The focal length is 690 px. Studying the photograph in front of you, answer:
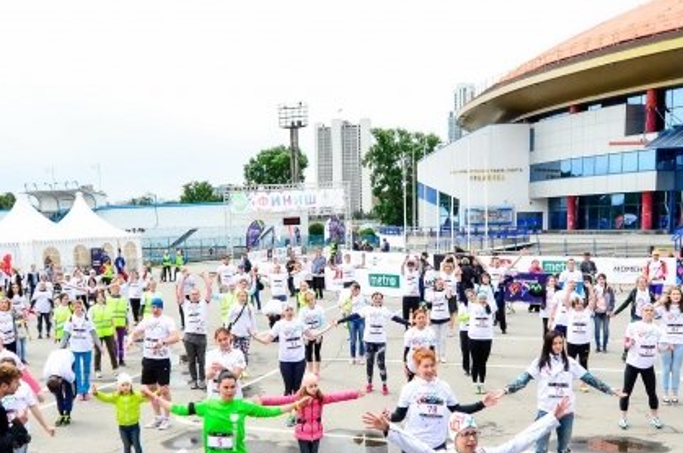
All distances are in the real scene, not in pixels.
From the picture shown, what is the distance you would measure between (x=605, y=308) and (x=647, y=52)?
3266 cm

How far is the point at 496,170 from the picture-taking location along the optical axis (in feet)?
181

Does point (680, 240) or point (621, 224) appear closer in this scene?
point (680, 240)

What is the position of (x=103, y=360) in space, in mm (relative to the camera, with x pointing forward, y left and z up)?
(16414, 5708, -3277)

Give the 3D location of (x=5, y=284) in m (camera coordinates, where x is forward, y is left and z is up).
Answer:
(27.10, 13.09, -2.36)

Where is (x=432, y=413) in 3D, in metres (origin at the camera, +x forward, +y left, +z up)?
(6.56, -0.90, -1.84)

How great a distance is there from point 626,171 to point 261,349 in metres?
37.6

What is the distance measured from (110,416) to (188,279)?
3049 mm

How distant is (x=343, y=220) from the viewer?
57469 mm

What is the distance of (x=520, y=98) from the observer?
5528 centimetres

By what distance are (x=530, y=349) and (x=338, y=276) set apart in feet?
34.1

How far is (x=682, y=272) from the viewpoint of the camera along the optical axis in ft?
76.6

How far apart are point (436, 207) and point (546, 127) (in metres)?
11.4

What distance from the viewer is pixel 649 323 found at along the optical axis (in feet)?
33.6

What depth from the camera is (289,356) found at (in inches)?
426

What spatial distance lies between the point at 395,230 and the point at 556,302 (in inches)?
1901

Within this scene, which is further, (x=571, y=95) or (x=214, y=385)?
(x=571, y=95)

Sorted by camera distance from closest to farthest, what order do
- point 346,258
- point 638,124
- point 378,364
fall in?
1. point 378,364
2. point 346,258
3. point 638,124

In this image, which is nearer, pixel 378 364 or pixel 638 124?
pixel 378 364

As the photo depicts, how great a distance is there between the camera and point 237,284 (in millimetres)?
12961

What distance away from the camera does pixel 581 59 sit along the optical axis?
46260 mm

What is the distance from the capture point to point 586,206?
51834 mm

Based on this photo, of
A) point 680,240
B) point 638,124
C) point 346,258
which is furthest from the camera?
point 638,124
